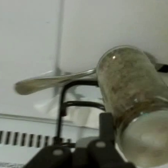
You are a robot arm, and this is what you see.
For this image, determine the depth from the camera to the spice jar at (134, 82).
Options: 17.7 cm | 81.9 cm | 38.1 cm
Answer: 17.7 cm
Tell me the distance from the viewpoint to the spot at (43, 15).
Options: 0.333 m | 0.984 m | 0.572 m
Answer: 0.333 m
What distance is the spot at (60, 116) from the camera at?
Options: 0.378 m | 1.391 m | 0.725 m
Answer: 0.378 m
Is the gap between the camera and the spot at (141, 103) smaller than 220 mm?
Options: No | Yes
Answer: Yes
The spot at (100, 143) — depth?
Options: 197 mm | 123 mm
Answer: 123 mm
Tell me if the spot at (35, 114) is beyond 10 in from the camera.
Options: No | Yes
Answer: Yes
